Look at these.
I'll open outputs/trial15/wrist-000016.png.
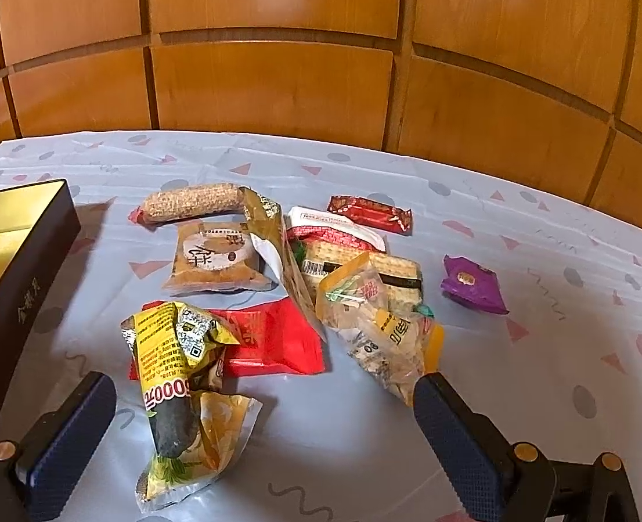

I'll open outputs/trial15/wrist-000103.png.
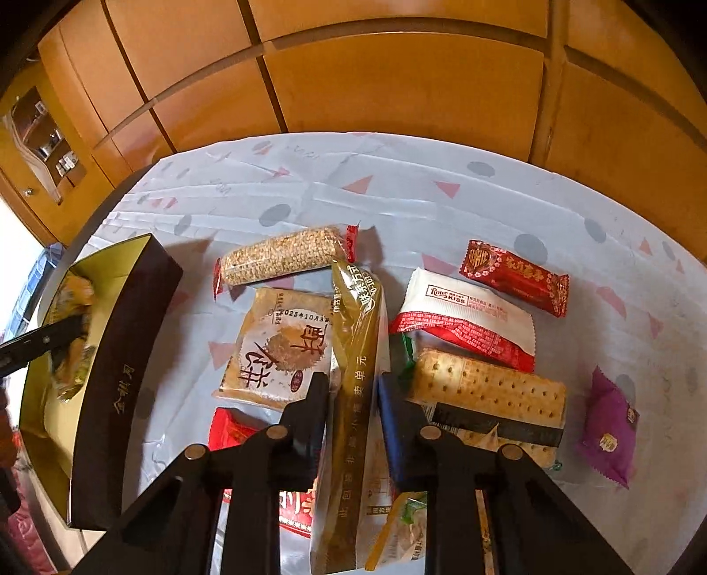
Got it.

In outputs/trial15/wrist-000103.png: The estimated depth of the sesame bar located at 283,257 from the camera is 17.8 cm.
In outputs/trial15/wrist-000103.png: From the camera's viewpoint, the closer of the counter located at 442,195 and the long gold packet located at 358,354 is the long gold packet.
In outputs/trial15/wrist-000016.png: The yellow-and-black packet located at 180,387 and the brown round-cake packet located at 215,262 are 10.7 cm apart.
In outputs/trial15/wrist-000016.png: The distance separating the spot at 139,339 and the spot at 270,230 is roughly 11.7 cm.
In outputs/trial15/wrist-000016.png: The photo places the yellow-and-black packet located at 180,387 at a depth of 15.1 cm.
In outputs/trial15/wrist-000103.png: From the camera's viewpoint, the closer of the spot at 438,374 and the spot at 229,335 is the spot at 438,374.
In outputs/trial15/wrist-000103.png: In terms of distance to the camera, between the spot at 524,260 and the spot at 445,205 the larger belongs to the spot at 445,205.
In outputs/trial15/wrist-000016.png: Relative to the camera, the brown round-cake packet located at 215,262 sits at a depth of 24.0 cm.
